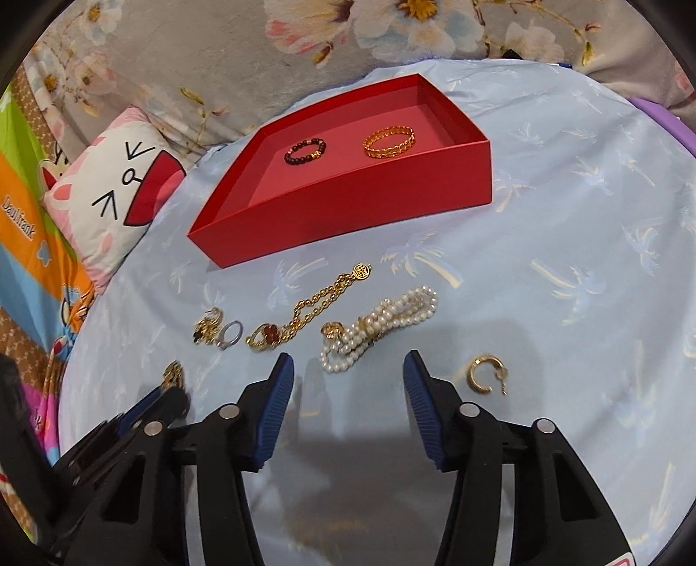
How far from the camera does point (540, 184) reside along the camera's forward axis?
0.155m

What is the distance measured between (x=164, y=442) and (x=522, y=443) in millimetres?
110

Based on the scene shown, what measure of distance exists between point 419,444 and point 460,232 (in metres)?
0.127

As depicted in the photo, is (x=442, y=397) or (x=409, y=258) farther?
(x=409, y=258)

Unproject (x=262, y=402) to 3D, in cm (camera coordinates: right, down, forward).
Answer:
(-2.9, 3.7, 8.3)

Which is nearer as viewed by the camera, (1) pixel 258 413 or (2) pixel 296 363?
(1) pixel 258 413

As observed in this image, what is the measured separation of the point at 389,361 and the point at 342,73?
1.685ft

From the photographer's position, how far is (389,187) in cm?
16.0

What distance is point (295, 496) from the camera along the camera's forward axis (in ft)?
0.341

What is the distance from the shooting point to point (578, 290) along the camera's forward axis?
0.108 meters

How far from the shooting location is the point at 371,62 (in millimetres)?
359

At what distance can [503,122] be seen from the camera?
8.33 inches

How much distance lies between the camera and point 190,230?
0.659 feet

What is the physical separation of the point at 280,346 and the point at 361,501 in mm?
102

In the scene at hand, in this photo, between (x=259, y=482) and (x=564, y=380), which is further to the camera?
(x=259, y=482)

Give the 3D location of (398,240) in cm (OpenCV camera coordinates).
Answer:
(3.2, -3.5, 17.5)

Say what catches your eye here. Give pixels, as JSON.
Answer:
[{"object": "pearl strand", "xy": [383, 322]}]

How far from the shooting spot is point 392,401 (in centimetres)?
11.9
